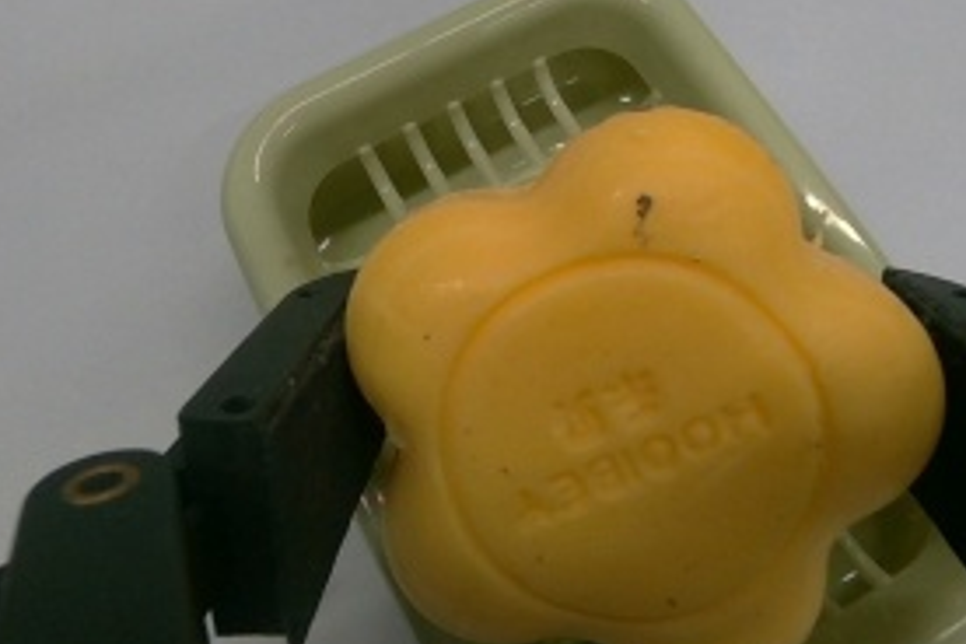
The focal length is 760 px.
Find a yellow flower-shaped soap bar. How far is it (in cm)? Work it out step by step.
Pixel: (652, 383)
Edge pixels: (437, 205), (810, 627)
Size in pixels = √((810 - 437)² + (627 - 205)²) = 563 px
Physical size ≈ 5.5 cm
Depth = focal length × physical size / size in pixels = 760 × 5.5 / 563 = 7.4 cm
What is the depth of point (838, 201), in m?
0.12
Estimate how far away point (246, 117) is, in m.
0.16
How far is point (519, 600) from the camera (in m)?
0.07
